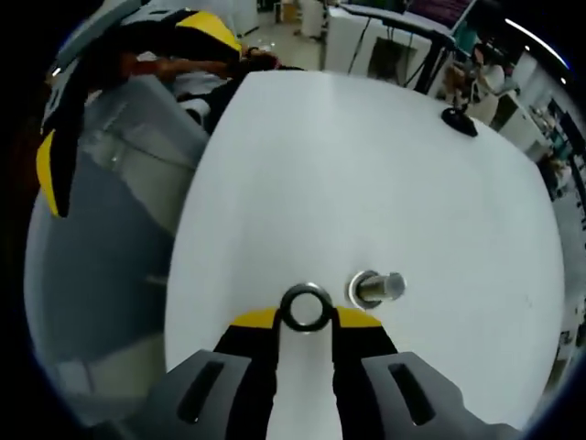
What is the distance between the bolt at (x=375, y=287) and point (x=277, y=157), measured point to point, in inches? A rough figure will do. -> 7 inches.
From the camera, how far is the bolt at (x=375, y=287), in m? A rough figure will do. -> 0.12 meters.
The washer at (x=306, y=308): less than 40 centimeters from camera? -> Yes.
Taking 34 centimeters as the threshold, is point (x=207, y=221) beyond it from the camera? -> No.
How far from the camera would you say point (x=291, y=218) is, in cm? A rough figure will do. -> 20 centimeters.
